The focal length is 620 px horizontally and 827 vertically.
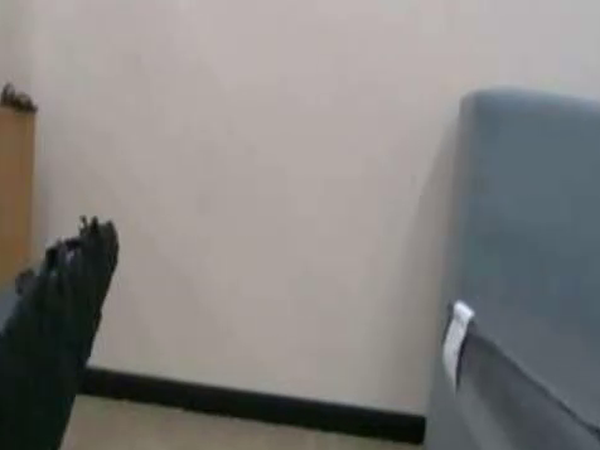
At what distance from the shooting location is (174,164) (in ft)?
4.184

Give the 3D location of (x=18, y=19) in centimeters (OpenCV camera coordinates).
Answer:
(-56.6, -31.0, 126.0)

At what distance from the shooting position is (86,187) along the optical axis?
1277 mm

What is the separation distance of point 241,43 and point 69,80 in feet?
1.157

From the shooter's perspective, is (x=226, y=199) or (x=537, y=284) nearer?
(x=537, y=284)

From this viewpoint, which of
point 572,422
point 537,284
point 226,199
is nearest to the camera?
point 572,422

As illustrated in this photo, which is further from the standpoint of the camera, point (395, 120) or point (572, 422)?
point (395, 120)

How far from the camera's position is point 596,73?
49.16 inches

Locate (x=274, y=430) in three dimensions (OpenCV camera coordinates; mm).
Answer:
(-52, 321, 1273)

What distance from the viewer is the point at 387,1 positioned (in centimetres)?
124.9

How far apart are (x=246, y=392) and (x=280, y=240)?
254 millimetres

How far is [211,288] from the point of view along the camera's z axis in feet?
4.232

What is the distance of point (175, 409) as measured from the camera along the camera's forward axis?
1293 millimetres

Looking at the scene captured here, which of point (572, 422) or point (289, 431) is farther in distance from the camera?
point (289, 431)

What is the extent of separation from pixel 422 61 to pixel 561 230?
1.227ft

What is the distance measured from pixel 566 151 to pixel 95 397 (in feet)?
3.292

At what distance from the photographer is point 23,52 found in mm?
1264

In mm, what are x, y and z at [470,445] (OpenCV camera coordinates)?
(247, 239, 870)

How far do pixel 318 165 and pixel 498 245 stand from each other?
1.250 feet

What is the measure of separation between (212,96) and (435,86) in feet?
1.500

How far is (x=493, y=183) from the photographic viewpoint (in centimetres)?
112.7

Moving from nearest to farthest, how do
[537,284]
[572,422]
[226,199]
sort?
[572,422] < [537,284] < [226,199]

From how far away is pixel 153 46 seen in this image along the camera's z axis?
1.262 meters
